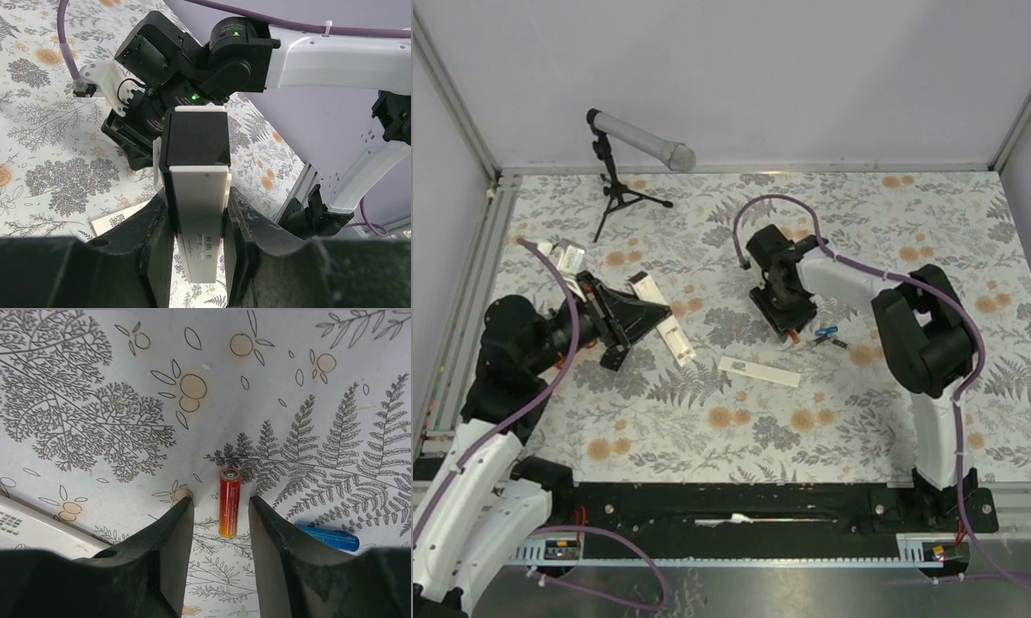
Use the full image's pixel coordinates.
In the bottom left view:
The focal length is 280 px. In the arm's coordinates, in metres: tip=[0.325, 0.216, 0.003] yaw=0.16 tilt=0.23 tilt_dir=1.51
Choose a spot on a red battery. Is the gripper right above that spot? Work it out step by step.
Red battery: at (229, 502)
Going straight down, the gripper lands at: (221, 501)
Offset right in the image ≈ 0.005 m
Offset up in the image ≈ 0.003 m
Image right, in the arm's axes = (cos(yaw), sin(yaw)) = (cos(0.16), sin(0.16)) = (0.987, 0.159)
Image up, in the arm's axes = (-sin(yaw), cos(yaw)) = (-0.159, 0.987)
Move = offset right * image right + offset up * image up = 0.005 * (0.987, 0.159) + 0.003 * (-0.159, 0.987) = (0.004, 0.004) m
Goal = tip + move = (0.325, 0.216) + (0.004, 0.004) = (0.329, 0.220) m
Length of the move = sqrt(0.004^2 + 0.004^2) = 0.006 m
Lined up (within 0.02 m)? 0.006 < 0.02, so yes
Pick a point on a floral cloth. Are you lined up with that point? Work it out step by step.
Floral cloth: at (76, 387)
Going straight down, the gripper lands at: (221, 501)
Offset right in the image ≈ -0.055 m
Offset up in the image ≈ 0.066 m
Image right, in the arm's axes = (cos(yaw), sin(yaw)) = (cos(0.16), sin(0.16)) = (0.987, 0.159)
Image up, in the arm's axes = (-sin(yaw), cos(yaw)) = (-0.159, 0.987)
Move = offset right * image right + offset up * image up = -0.055 * (0.987, 0.159) + 0.066 * (-0.159, 0.987) = (-0.065, 0.056) m
Goal = tip + move = (0.325, 0.216) + (-0.065, 0.056) = (0.260, 0.272) m
Length of the move = sqrt((-0.065)^2 + 0.056^2) = 0.086 m
Lined up (within 0.02 m)? 0.086 >= 0.02, so no
